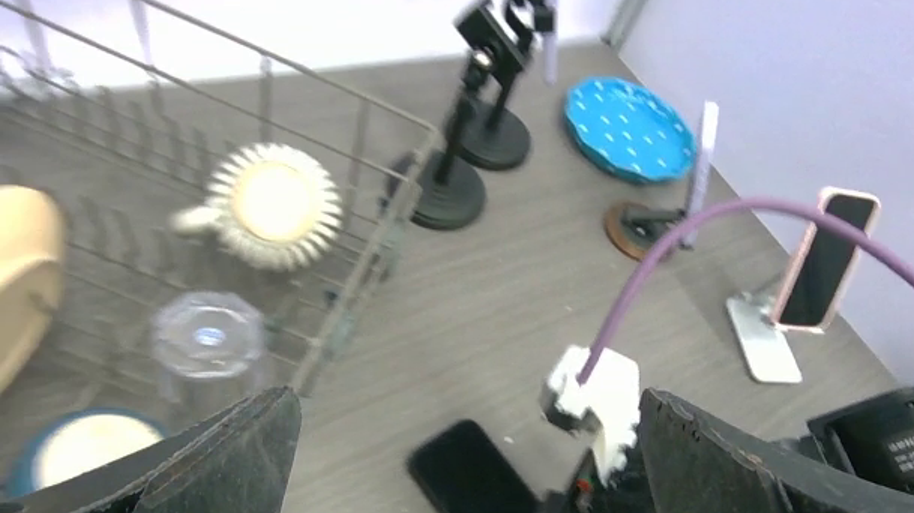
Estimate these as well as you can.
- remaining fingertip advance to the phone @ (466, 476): 13.6 cm
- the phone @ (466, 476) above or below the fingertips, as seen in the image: Below
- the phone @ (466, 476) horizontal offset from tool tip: Left by 0.8 cm
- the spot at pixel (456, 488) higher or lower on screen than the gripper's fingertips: Lower
